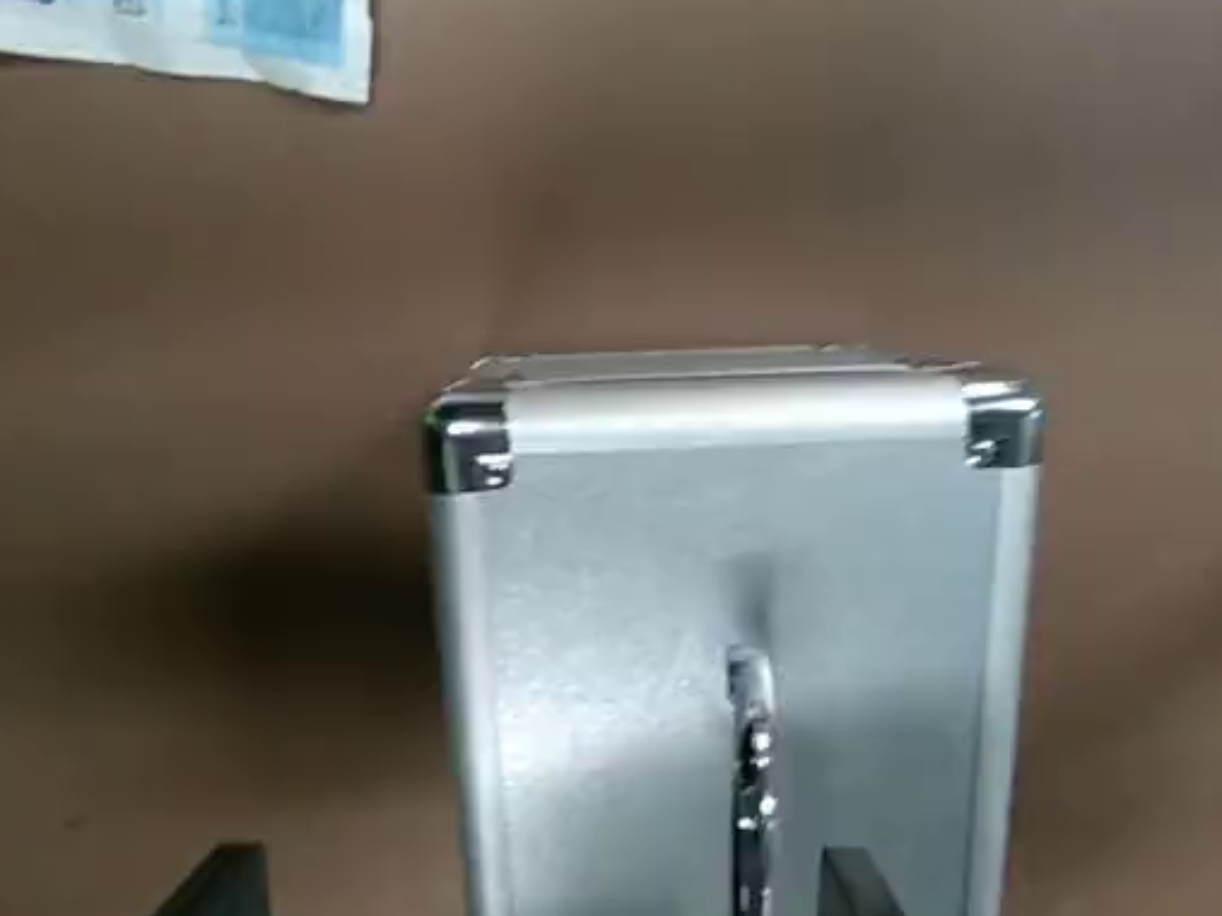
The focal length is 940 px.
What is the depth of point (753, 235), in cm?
36.5
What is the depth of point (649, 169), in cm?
35.7
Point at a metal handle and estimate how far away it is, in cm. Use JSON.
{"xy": [753, 820], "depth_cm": 23.7}
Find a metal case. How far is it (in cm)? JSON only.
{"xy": [661, 521], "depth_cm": 23.6}
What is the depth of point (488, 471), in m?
0.228
